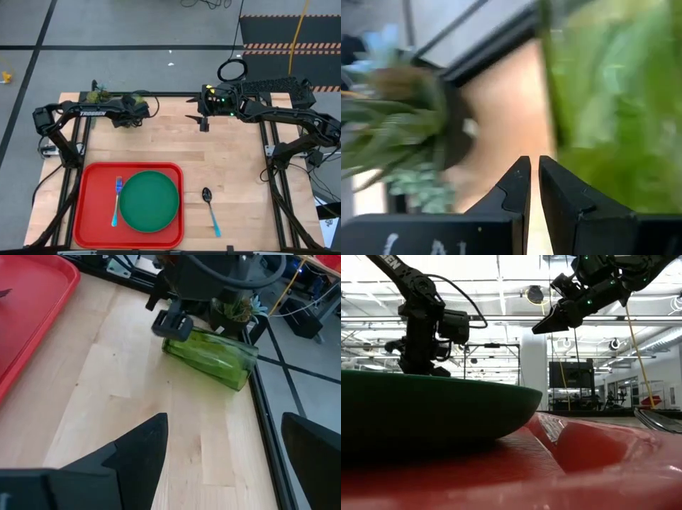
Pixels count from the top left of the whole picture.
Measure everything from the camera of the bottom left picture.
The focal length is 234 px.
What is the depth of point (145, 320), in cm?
47.4
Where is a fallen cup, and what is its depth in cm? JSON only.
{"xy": [209, 358], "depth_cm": 41.7}
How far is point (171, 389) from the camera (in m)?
0.383
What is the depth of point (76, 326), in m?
0.391
